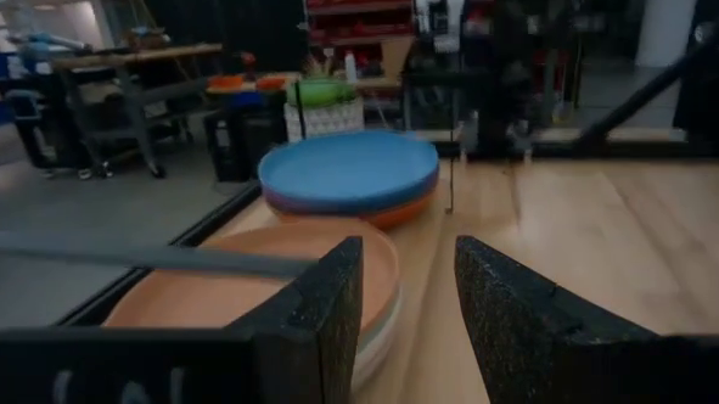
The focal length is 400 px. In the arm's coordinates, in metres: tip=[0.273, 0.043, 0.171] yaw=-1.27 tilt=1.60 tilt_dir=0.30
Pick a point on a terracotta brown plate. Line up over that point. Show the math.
Terracotta brown plate: at (178, 299)
Where the gripper would land: below the picture
Error right in the picture ≈ -0.168 m
Error up in the picture ≈ 0.158 m
Picture right, in the arm's axes = (cos(yaw), sin(yaw)) = (cos(-1.27), sin(-1.27)) = (0.296, -0.955)
Picture up, in the arm's axes = (-sin(yaw), cos(yaw)) = (0.955, 0.296)
Move = error right · picture right + error up · picture up = -0.168 · (0.296, -0.955) + 0.158 · (0.955, 0.296) = (0.101, 0.207) m
Goal = tip + move = (0.273, 0.043) + (0.101, 0.207) = (0.374, 0.250) m
Length of the move = √(0.101² + 0.207²) = 0.230 m
Already lined up (within 0.02 m)? 0.230 ≥ 0.02, so no
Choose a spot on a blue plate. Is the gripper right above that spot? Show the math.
Blue plate: at (346, 173)
Where the gripper would land: below the picture
Error right in the picture ≈ -0.053 m
Error up in the picture ≈ 0.355 m
Picture right, in the arm's axes = (cos(yaw), sin(yaw)) = (cos(-1.27), sin(-1.27)) = (0.296, -0.955)
Picture up, in the arm's axes = (-sin(yaw), cos(yaw)) = (0.955, 0.296)
Move = error right · picture right + error up · picture up = -0.053 · (0.296, -0.955) + 0.355 · (0.955, 0.296) = (0.323, 0.156) m
Goal = tip + move = (0.273, 0.043) + (0.323, 0.156) = (0.596, 0.199) m
Length of the move = √(0.323² + 0.156²) = 0.359 m
Lined up (within 0.02 m)? 0.359 ≥ 0.02, so no
